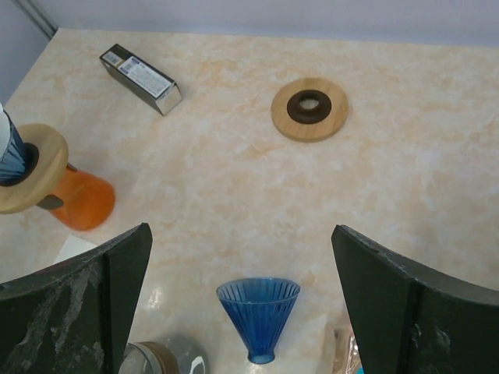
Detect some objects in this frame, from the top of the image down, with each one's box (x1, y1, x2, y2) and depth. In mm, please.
1. black rectangular box: [100, 44, 182, 115], 513 mm
2. round wooden coaster: [271, 78, 349, 143], 469 mm
3. blue glass cone: [0, 112, 26, 182], 328 mm
4. round wooden coaster: [0, 124, 69, 214], 365 mm
5. orange cup: [45, 164, 115, 231], 431 mm
6. blue glass cone: [217, 277, 300, 364], 311 mm
7. clear plastic bottle: [332, 305, 363, 374], 307 mm

